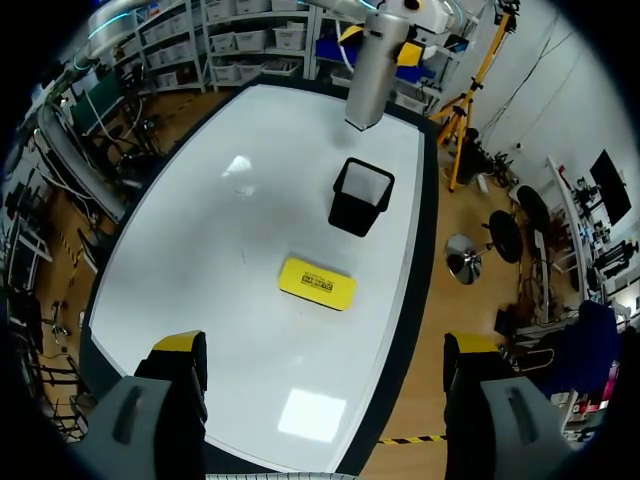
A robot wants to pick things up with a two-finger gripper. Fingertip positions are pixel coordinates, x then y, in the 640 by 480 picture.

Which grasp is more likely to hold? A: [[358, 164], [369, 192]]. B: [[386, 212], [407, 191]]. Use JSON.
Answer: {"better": "A", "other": "finger_hits_object"}

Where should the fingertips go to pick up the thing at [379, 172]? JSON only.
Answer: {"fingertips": [[328, 192], [382, 221]]}

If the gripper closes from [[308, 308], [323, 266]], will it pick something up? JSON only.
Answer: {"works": true}

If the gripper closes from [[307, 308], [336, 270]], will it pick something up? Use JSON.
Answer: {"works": true}

